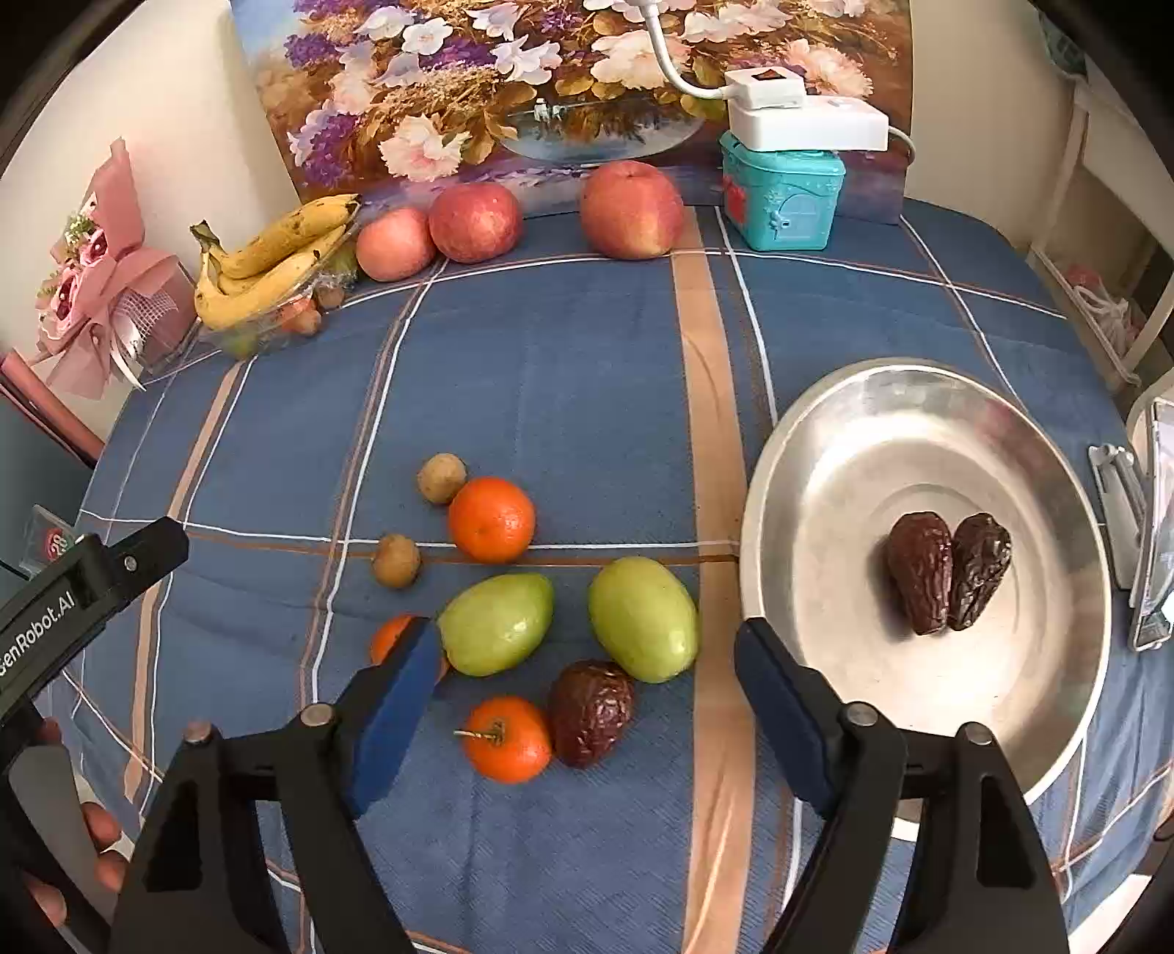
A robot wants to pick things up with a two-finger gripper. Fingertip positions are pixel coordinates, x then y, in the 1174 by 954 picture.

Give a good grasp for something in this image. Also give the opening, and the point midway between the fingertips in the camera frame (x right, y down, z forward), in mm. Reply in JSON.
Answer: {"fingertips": [[452, 574], [547, 488]], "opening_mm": 60, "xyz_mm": [-40, 13, 205]}

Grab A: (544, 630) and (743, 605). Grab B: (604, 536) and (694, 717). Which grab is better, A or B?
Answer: B

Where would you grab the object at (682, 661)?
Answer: [[552, 654], [653, 742]]

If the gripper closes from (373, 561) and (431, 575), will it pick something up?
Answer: Yes

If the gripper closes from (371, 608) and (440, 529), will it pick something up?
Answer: Yes

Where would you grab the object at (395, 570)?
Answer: [[388, 610], [409, 521]]

